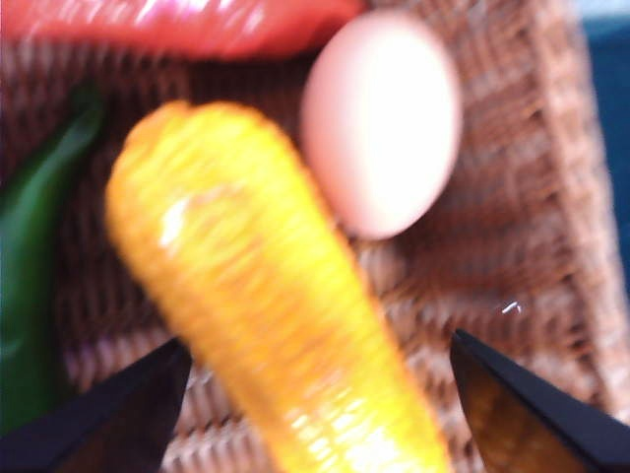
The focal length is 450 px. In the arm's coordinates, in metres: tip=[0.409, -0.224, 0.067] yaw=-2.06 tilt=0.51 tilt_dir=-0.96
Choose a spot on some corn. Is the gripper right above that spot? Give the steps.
Corn: at (265, 326)
Where the gripper would land: (326, 344)
Gap right in the picture ~ -0.019 m
Gap up in the picture ~ 0.007 m
Picture right, in the arm's axes = (cos(yaw), sin(yaw)) = (cos(-2.06), sin(-2.06)) = (-0.470, -0.883)
Picture up, in the arm's axes = (-sin(yaw), cos(yaw)) = (0.883, -0.470)
Move = gap right * picture right + gap up * picture up = -0.019 * (-0.470, -0.883) + 0.007 * (0.883, -0.470) = (0.015, 0.013) m
New position = tip + move = (0.409, -0.224) + (0.015, 0.013) = (0.424, -0.211) m
Distance to move = sqrt(0.015**2 + 0.013**2) = 0.01985 m
Lined up (within 0.02 m)? 0.01985 < 0.02, so yes
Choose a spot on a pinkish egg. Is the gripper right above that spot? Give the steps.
Pinkish egg: at (382, 124)
Where the gripper would land: (326, 344)
Gap right in the picture ~ 0.013 m
Gap up in the picture ~ 0.059 m
Picture right, in the arm's axes = (cos(yaw), sin(yaw)) = (cos(-2.06), sin(-2.06)) = (-0.470, -0.883)
Picture up, in the arm's axes = (-sin(yaw), cos(yaw)) = (0.883, -0.470)
Move = gap right * picture right + gap up * picture up = 0.013 * (-0.470, -0.883) + 0.059 * (0.883, -0.470) = (0.046, -0.039) m
New position = tip + move = (0.409, -0.224) + (0.046, -0.039) = (0.455, -0.263) m
Distance to move = sqrt(0.046**2 + (-0.039)**2) = 0.060 m
Lined up (within 0.02 m)? 0.060 >= 0.02, so no
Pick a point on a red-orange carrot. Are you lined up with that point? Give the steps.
Red-orange carrot: at (186, 25)
Where the gripper would land: (326, 344)
Gap right in the picture ~ -0.037 m
Gap up in the picture ~ 0.083 m
Picture right, in the arm's axes = (cos(yaw), sin(yaw)) = (cos(-2.06), sin(-2.06)) = (-0.470, -0.883)
Picture up, in the arm's axes = (-sin(yaw), cos(yaw)) = (0.883, -0.470)
Move = gap right * picture right + gap up * picture up = -0.037 * (-0.470, -0.883) + 0.083 * (0.883, -0.470) = (0.091, -0.006) m
New position = tip + move = (0.409, -0.224) + (0.091, -0.006) = (0.500, -0.230) m
Distance to move = sqrt(0.091**2 + (-0.006)**2) = 0.091 m
Lined up (within 0.02 m)? 0.091 >= 0.02, so no
